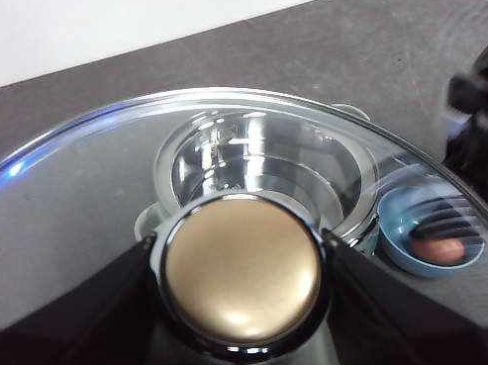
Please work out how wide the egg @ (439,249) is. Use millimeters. 28 mm.
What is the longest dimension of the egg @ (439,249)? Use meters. 0.05 m.
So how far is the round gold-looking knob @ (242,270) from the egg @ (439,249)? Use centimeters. 47 cm.
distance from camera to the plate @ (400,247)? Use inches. 20 in.
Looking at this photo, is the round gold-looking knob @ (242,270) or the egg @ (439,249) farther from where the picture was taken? The egg.
